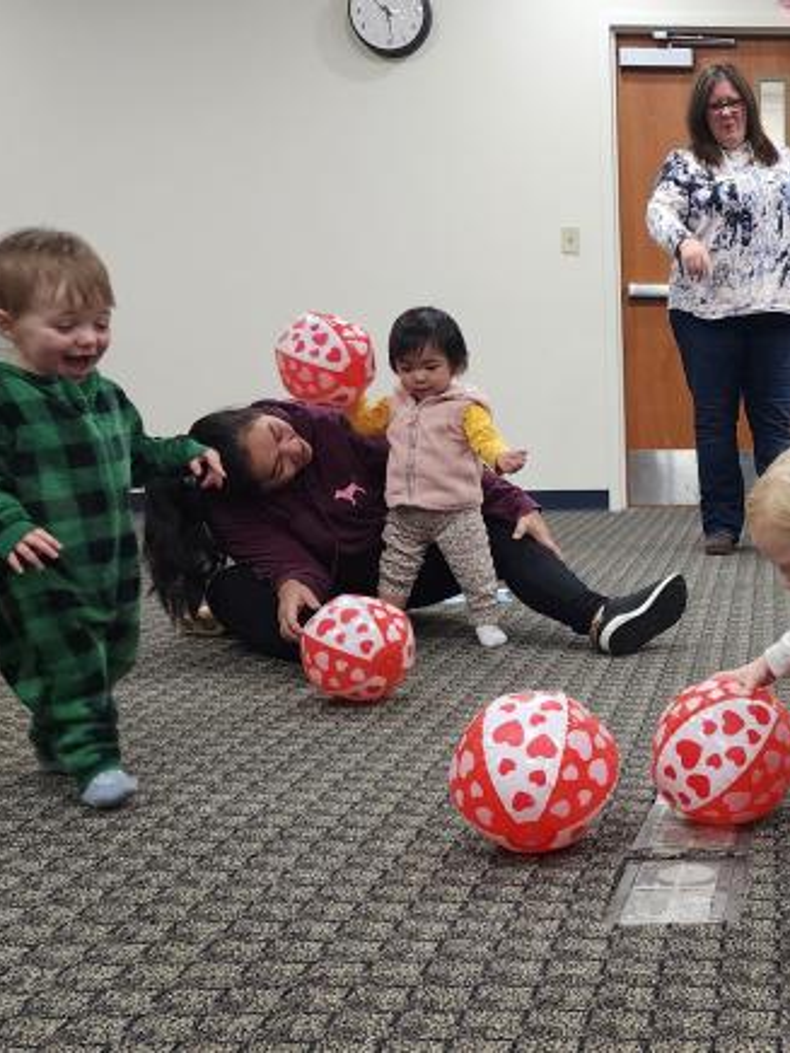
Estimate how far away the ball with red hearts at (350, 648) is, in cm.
194.3
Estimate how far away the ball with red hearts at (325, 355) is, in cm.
258.0
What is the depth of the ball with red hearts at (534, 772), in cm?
130.7
